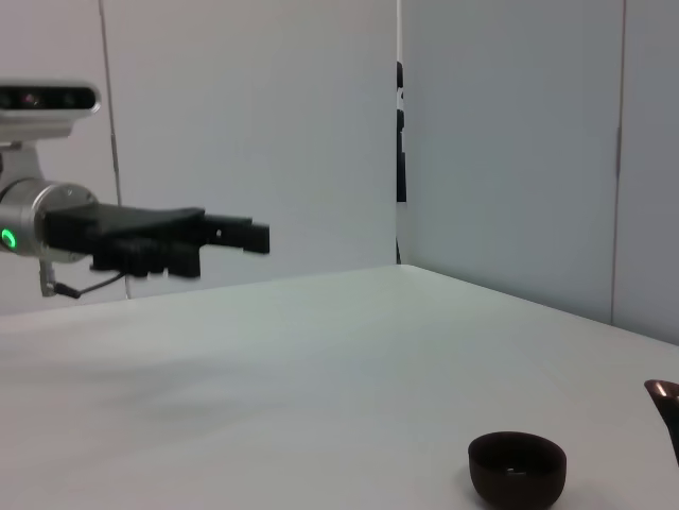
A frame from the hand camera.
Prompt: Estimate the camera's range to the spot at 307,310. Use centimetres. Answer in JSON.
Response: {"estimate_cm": 74.4}

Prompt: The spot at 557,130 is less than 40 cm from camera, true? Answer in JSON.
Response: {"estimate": false}

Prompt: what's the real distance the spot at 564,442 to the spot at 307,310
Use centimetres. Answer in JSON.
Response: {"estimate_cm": 37.8}

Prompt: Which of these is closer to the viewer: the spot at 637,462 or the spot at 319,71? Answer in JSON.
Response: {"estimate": "spot at 637,462"}

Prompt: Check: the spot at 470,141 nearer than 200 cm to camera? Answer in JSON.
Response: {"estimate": true}

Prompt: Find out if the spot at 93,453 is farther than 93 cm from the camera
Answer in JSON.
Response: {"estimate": false}

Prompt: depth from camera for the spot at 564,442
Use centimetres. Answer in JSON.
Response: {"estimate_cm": 42.1}

